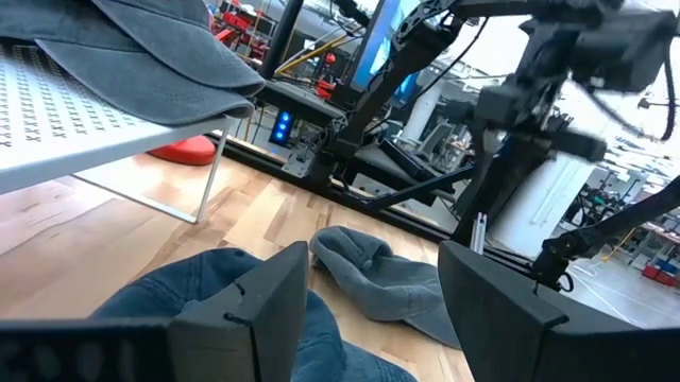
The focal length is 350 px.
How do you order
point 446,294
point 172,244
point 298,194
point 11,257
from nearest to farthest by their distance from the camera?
point 446,294, point 11,257, point 172,244, point 298,194

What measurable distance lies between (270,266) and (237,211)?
0.515m

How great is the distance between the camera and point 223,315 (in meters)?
0.061

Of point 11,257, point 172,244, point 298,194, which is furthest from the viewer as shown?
point 298,194

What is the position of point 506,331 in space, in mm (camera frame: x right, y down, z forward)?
(33, 28, 69)

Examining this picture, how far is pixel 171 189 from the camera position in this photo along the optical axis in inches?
21.39

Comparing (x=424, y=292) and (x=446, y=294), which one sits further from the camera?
(x=424, y=292)

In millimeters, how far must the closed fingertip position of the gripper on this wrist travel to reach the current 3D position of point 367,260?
405

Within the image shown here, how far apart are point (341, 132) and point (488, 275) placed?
66.1 centimetres

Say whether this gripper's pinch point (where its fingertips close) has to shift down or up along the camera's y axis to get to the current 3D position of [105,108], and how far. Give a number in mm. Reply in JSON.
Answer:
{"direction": "up", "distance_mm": 86}

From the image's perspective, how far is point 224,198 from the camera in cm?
59.2

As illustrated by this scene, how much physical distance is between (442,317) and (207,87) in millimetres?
408

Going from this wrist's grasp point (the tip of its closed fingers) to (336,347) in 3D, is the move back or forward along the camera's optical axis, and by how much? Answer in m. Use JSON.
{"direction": "forward", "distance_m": 0.171}

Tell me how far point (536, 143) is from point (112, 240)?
515 millimetres

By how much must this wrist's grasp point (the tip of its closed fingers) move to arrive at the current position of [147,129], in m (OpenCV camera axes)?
(-0.161, -0.069, 0.154)

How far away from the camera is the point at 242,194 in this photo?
0.643 m

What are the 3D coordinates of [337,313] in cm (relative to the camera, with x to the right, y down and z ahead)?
(-0.7, 15.1, 43.7)

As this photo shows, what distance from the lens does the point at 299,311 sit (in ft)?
0.309

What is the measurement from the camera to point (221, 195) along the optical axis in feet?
1.971

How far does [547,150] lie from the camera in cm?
41.6

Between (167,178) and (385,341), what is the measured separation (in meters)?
0.427

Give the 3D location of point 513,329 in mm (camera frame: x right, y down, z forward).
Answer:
(33, 26, 67)

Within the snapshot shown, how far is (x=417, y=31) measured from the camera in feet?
1.873

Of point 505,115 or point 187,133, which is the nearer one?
point 187,133

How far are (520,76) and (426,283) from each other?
0.981 feet

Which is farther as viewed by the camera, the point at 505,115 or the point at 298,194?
the point at 298,194

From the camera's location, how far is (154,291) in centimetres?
27.7
